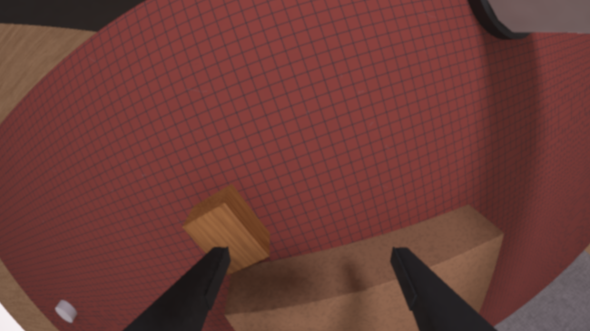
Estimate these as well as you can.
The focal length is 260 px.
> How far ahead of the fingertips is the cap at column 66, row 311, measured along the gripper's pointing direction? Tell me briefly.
About 5.0 cm along the axis.
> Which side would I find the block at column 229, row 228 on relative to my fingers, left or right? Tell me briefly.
It's left for the block at column 229, row 228.
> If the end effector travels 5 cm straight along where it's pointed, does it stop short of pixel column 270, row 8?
Yes
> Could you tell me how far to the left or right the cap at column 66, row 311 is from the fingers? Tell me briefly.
35.4 cm to the left.
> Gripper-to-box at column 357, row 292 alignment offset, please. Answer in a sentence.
The offset is 3.4 cm to the right and 7.2 cm down.
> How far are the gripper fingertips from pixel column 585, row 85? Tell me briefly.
About 42.0 cm from pixel column 585, row 85.
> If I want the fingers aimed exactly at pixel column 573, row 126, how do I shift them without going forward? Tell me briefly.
Translate 35.8 cm to the right and 4.2 cm up.
